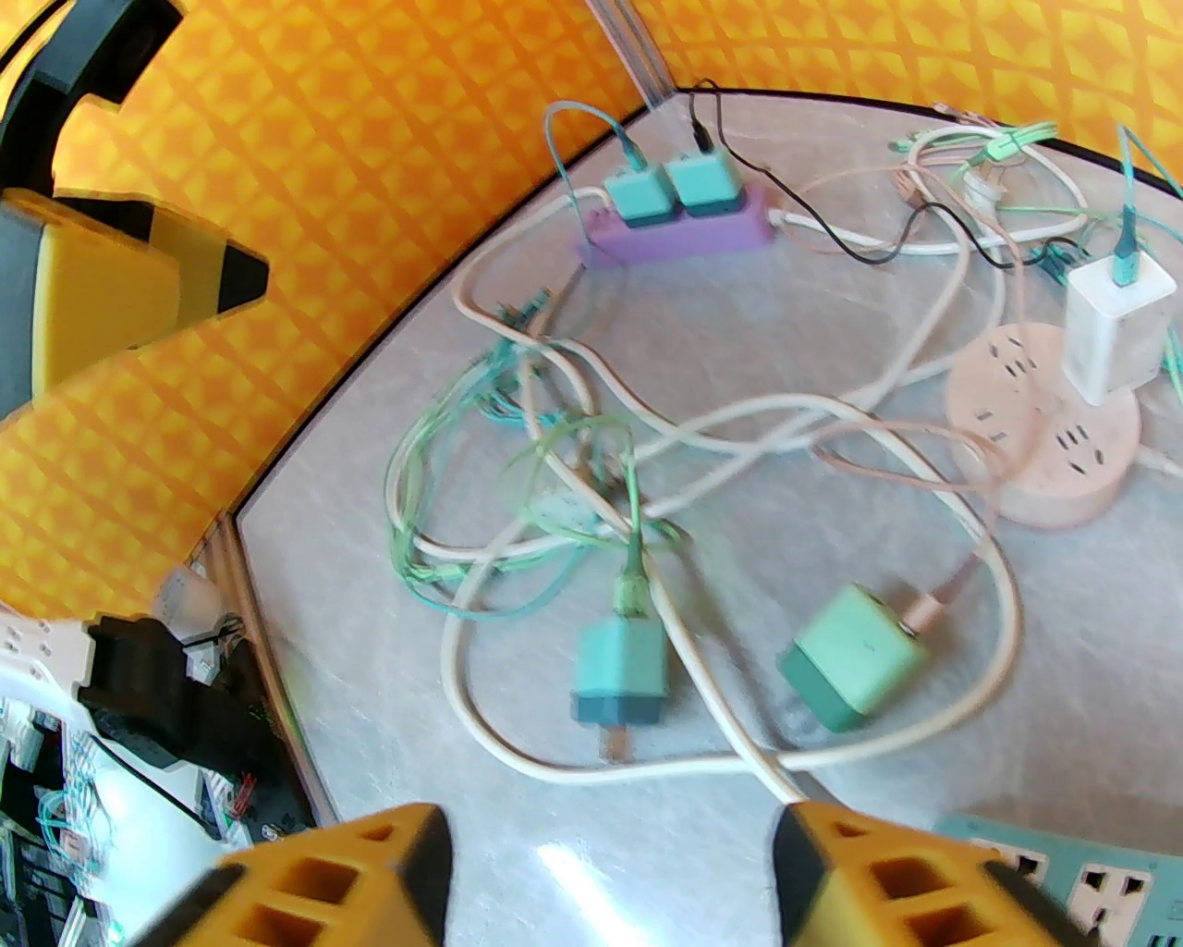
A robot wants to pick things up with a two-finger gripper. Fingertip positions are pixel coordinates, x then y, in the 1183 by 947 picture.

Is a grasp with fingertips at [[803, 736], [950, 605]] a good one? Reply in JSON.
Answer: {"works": true}

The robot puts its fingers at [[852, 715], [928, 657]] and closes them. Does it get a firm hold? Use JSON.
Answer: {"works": false, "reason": "too_narrow"}

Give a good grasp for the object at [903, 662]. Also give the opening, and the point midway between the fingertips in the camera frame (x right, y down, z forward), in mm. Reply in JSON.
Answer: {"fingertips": [[801, 625], [931, 697]], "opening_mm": 65, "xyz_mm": [106, 61, 226]}

